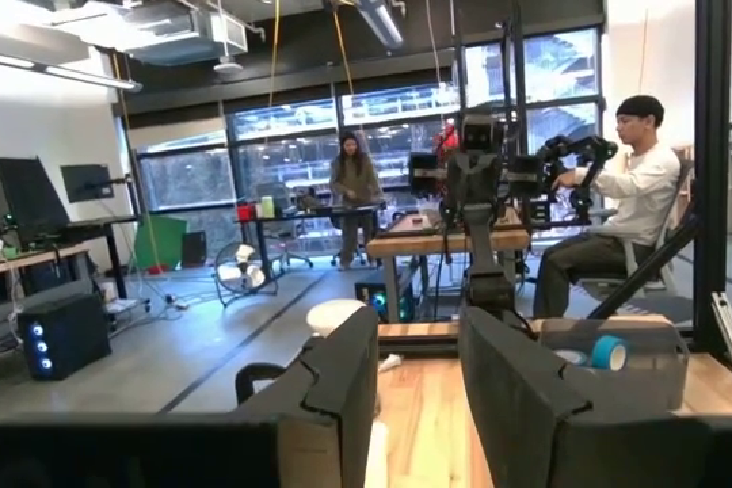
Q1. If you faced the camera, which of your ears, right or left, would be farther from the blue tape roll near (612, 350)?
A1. right

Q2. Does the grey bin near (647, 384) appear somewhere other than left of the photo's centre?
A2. yes

